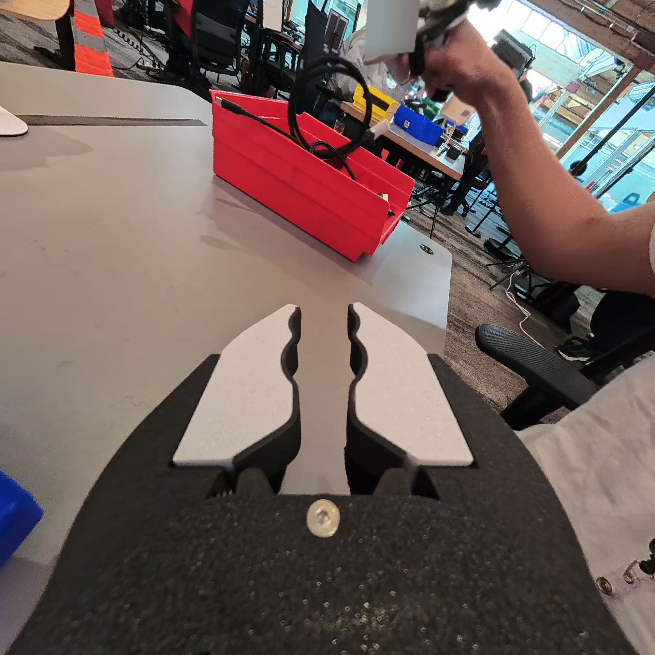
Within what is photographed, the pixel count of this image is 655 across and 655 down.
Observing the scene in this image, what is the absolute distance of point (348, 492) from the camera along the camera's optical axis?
19.8 centimetres

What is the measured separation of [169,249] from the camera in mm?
286

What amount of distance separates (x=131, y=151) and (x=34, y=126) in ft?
0.314

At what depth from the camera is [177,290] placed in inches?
10.08

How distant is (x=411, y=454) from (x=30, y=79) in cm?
68.2

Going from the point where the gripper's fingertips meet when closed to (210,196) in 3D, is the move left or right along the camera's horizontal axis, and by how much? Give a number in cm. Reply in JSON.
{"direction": "left", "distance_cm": 16.3}

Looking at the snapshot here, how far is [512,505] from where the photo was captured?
54 mm

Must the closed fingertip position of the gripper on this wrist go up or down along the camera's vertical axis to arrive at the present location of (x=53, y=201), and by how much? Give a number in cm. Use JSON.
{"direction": "up", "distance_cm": 11.3}

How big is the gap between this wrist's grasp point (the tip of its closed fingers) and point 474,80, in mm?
456

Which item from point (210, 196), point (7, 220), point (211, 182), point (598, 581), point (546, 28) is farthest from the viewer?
point (546, 28)

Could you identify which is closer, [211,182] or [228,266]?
[228,266]

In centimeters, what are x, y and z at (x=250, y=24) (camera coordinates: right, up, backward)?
(-80.1, 315.1, -286.0)

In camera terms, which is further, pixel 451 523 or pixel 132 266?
pixel 132 266

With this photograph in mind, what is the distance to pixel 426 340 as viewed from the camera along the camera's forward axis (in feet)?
1.189

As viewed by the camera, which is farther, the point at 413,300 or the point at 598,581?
the point at 413,300

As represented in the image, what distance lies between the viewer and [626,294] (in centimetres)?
196.4

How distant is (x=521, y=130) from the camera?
1.187ft

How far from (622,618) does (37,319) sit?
0.451 metres

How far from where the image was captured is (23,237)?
228 mm

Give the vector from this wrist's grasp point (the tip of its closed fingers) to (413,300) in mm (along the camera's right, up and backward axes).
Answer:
(133, 32, -278)

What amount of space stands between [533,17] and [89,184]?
7819mm

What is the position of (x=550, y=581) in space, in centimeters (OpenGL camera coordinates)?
(3.6, -4.2, -4.5)

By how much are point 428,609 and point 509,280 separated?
347.9 centimetres

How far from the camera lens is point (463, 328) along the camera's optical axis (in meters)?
1.851

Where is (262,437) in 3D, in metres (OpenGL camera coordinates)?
(-0.016, -0.027, -0.067)

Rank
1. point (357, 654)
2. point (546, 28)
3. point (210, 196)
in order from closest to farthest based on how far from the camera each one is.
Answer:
point (357, 654) < point (210, 196) < point (546, 28)

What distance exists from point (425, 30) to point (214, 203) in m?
0.365
